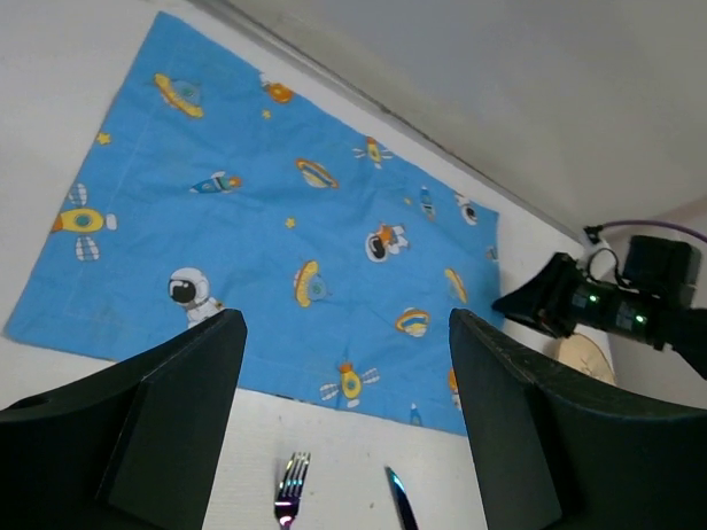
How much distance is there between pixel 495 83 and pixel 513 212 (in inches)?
9.78

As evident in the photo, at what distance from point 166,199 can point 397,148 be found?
34.8 centimetres

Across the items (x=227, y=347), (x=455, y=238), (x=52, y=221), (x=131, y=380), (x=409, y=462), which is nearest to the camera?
(x=131, y=380)

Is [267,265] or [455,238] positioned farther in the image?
[455,238]

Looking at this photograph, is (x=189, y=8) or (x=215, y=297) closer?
(x=215, y=297)

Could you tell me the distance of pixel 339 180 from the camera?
54.8 cm

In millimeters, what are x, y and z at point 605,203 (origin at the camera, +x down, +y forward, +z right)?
(-118, 853, 487)

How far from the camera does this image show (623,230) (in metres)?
0.93

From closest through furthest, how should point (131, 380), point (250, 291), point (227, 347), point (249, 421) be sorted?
1. point (131, 380)
2. point (227, 347)
3. point (249, 421)
4. point (250, 291)

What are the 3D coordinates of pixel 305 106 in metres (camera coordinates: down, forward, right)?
(-0.196, 0.556, -0.059)

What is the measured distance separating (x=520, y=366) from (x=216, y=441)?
82 mm

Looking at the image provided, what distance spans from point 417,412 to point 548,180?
1.704 feet

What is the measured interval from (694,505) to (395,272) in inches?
20.09

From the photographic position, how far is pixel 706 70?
57.6cm

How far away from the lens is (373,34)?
1.862ft

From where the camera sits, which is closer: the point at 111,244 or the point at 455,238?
the point at 111,244

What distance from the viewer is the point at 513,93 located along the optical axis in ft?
2.08

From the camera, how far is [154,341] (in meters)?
0.36

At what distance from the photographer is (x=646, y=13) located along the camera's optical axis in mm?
515

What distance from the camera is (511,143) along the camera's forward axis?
28.52 inches

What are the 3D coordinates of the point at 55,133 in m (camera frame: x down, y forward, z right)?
(-0.108, 0.369, -0.244)

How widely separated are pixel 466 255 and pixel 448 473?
0.980 feet

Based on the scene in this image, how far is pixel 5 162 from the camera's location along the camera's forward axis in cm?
34.1
